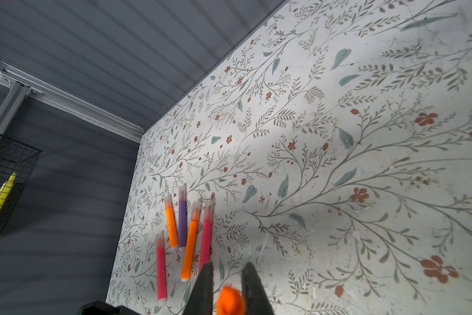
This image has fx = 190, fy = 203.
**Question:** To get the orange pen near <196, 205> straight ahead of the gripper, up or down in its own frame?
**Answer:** down

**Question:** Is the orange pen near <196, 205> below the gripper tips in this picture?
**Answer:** no

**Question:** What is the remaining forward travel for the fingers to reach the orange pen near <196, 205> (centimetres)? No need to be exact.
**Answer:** 25 cm

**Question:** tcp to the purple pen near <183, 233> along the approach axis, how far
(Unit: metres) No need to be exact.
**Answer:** 0.22 m

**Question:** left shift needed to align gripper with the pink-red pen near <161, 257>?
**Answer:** yes

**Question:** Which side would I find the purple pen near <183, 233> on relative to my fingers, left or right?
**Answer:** left

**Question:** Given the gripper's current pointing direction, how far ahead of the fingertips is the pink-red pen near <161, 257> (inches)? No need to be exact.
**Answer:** 9 in

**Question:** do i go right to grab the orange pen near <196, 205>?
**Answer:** no

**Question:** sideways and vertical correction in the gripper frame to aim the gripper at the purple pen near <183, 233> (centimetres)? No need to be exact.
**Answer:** left by 9 cm and down by 20 cm

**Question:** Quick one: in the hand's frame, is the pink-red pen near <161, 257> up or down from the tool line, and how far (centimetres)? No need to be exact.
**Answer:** down by 27 cm

